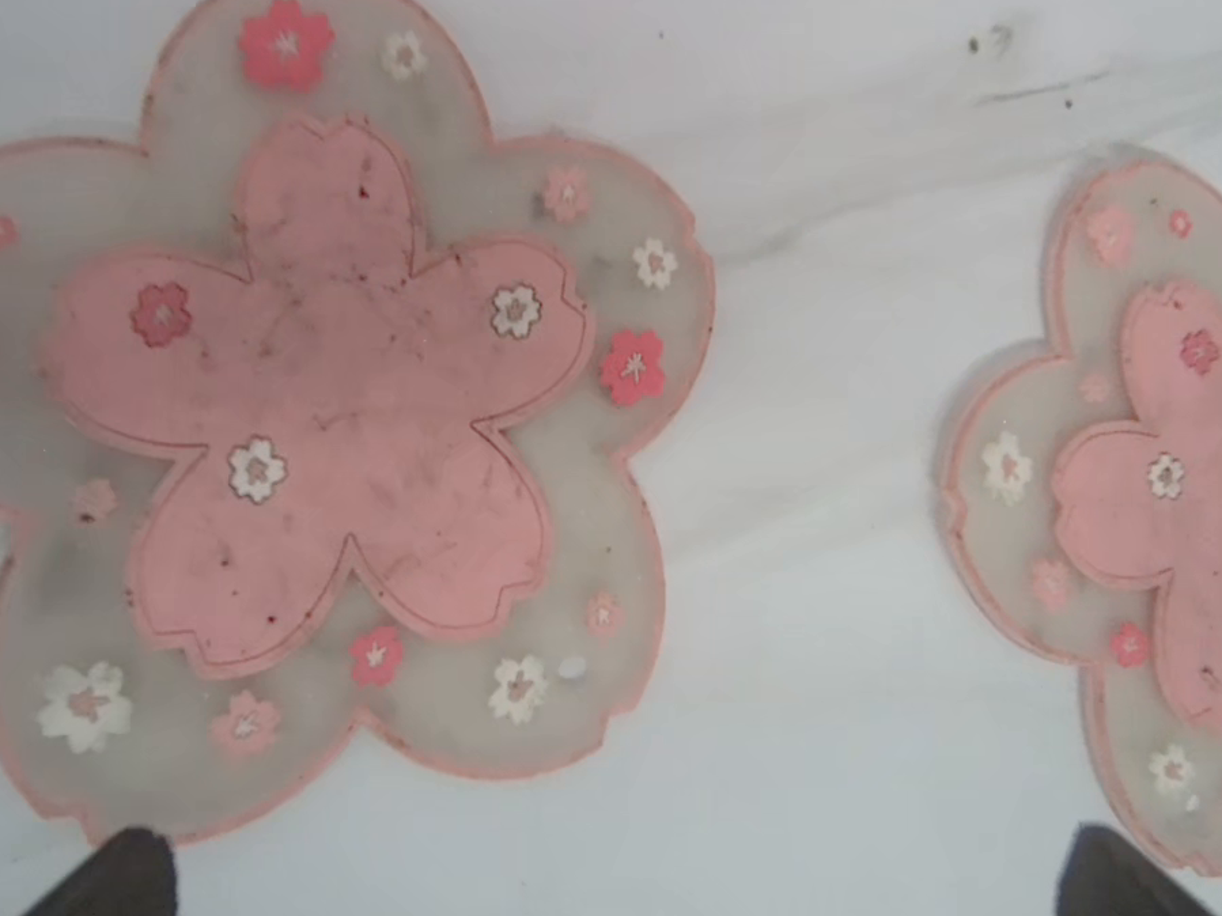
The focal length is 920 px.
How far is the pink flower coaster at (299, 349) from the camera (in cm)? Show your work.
Real size ≈ 14.2 cm
Edge pixels: (173, 37), (455, 770)
Size in the image = √((455 - 173)² + (770 - 37)²) = 785 px
Distance = focal length × real size / size in the image = 920 × 14.2 / 785 = 16.6 cm
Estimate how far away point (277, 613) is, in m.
0.17
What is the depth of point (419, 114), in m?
0.19
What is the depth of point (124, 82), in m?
0.17
